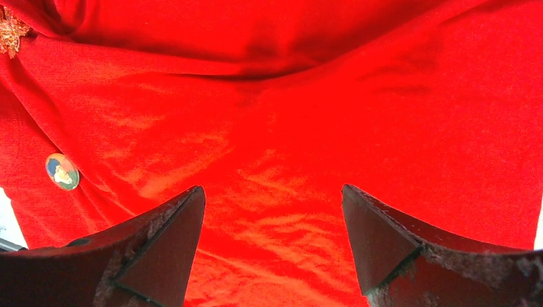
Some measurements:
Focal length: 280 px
### Distance between end-effector fingertips and the small gold brooch (cm)? Just the number.
27

